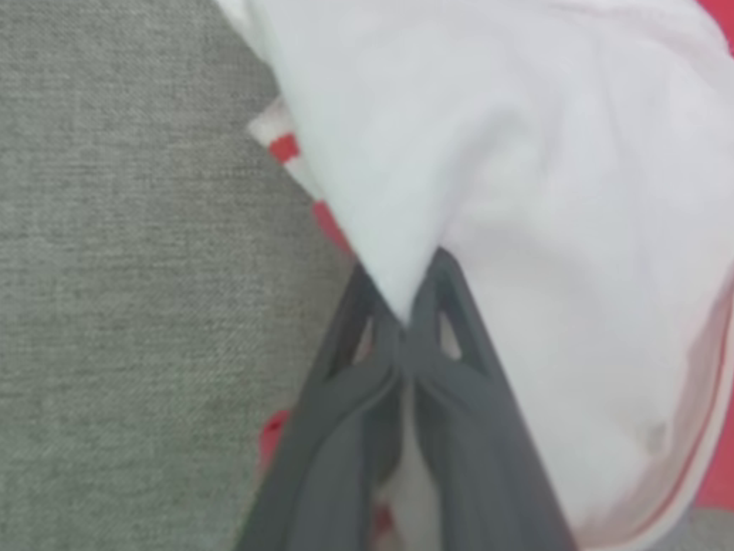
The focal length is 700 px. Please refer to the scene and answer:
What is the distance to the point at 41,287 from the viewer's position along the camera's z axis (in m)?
0.142

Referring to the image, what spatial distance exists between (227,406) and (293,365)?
0.015 metres

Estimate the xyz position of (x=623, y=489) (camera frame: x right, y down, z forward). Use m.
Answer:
(0.043, 0.036, 0.116)

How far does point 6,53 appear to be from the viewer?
149 mm

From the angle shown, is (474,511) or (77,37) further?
(77,37)

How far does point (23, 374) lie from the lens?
14.0cm

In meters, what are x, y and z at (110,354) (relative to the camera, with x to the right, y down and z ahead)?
(-0.049, 0.015, 0.143)

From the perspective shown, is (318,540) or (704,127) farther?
(704,127)

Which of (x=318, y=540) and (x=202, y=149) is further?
(x=202, y=149)

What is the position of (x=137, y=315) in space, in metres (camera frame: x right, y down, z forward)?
(-0.045, 0.008, 0.144)

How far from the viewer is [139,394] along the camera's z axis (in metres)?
0.143

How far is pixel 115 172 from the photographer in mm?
148

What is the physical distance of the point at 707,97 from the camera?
0.142m

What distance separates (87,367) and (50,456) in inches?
0.68

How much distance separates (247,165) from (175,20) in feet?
0.122

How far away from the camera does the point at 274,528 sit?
66 millimetres

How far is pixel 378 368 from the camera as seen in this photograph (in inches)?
3.22

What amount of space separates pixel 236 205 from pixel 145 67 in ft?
0.119

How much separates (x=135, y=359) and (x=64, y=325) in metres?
0.015

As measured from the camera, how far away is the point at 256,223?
0.495 ft

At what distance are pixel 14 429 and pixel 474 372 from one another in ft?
0.320
